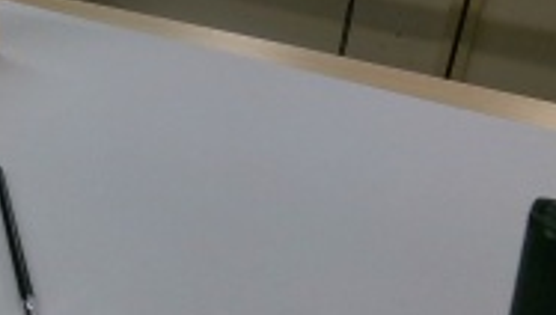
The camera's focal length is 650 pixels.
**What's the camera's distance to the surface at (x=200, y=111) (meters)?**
I'd estimate 0.426 meters.

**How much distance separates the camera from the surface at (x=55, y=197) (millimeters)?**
The camera is 321 millimeters from the surface at (x=55, y=197).

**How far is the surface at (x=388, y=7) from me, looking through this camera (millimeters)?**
Depth: 1562 millimeters.

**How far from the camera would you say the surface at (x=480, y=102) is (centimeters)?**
Depth: 52.9 centimeters.

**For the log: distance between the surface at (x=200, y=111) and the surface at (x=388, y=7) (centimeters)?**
About 121.2 centimeters.

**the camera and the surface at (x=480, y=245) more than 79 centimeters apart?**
Nope

